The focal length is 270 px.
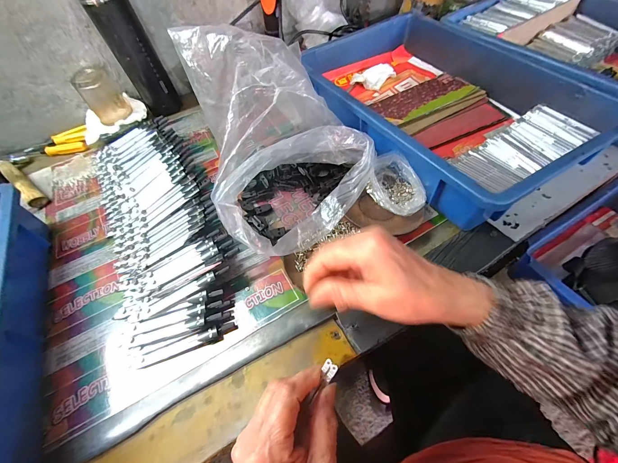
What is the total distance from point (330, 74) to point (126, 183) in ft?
1.44

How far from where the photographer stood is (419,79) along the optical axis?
53.0 cm

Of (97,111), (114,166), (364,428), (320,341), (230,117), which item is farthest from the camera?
(364,428)

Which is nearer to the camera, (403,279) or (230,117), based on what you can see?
(403,279)

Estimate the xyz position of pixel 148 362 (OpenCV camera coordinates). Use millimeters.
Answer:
(-171, 140, 285)

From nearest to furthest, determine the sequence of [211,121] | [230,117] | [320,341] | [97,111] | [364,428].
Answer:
[320,341] → [230,117] → [211,121] → [97,111] → [364,428]

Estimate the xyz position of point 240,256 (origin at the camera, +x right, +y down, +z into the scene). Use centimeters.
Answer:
(-9.0, 3.2, 35.4)

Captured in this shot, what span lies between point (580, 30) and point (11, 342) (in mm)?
975

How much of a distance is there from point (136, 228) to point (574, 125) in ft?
2.08

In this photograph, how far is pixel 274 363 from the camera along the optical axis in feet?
0.91

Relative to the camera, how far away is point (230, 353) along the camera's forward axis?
28.5cm

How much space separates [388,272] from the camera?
195 millimetres

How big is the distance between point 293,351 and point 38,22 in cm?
61.4

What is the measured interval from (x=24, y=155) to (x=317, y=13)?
24.66 inches

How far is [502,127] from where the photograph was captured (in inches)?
16.94

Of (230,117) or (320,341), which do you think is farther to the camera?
(230,117)

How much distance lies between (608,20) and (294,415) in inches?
34.87

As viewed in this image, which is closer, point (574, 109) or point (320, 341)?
point (320, 341)

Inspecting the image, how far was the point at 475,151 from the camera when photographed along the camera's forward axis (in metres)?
0.41

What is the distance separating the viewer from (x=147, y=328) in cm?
30.2

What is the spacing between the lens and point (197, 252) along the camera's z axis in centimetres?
31.8

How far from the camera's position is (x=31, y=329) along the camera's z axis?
289 mm

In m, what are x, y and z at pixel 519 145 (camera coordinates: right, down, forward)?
(0.312, -0.128, 0.396)
